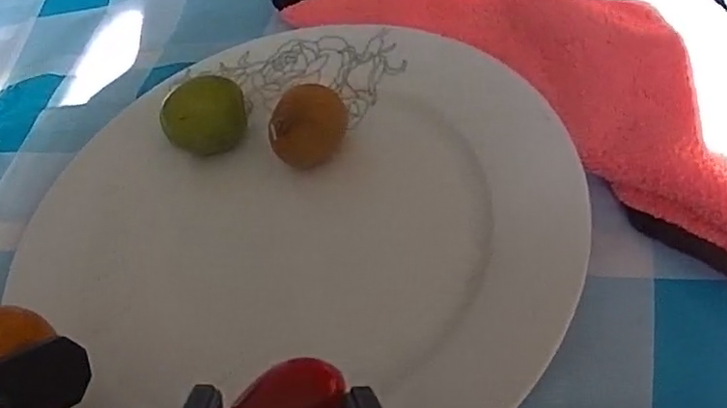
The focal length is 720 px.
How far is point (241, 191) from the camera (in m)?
0.259
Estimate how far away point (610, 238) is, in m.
0.203
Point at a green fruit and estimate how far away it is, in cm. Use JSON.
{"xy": [204, 115], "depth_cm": 26.0}
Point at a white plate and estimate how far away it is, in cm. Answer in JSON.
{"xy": [424, 262], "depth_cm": 21.4}
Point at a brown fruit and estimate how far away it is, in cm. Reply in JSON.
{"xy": [306, 132], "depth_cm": 24.4}
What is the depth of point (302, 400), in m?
0.127
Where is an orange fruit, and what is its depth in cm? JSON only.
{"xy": [6, 328], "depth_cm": 18.2}
